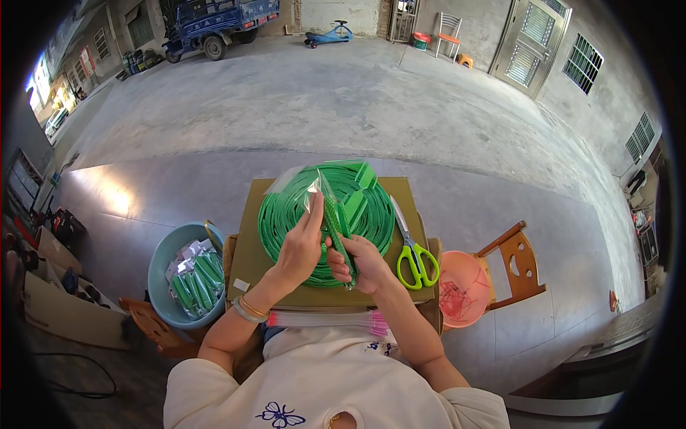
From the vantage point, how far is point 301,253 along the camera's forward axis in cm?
28.9

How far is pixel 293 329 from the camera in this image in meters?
0.393

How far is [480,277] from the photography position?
1.957 ft

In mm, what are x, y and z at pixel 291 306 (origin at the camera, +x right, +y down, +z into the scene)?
(-93, 186, 414)

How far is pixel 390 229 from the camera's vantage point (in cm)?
45.4

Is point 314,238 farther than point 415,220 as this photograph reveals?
No

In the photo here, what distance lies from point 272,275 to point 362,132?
1.368 meters

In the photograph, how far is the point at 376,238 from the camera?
44.1 cm

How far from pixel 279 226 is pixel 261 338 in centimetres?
26.2

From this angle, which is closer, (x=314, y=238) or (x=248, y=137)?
(x=314, y=238)

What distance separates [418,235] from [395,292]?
9.15 inches

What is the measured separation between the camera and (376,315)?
39.6cm

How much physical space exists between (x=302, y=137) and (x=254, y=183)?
3.076 feet

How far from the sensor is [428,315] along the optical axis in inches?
17.88

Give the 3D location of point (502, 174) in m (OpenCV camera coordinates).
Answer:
(1.262, -0.317, 1.308)

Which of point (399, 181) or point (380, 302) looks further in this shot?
point (399, 181)

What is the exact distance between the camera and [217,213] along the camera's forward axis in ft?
3.428

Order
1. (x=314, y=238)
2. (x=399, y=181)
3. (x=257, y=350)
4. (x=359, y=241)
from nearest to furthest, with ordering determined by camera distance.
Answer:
(x=314, y=238) → (x=359, y=241) → (x=257, y=350) → (x=399, y=181)

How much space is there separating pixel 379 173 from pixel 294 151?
21.33 inches

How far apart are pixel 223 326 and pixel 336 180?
0.402 m

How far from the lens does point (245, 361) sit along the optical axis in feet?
1.094

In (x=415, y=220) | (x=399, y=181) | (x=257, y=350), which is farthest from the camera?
(x=399, y=181)

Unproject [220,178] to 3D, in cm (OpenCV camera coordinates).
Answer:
(-72.3, -23.0, 120.7)
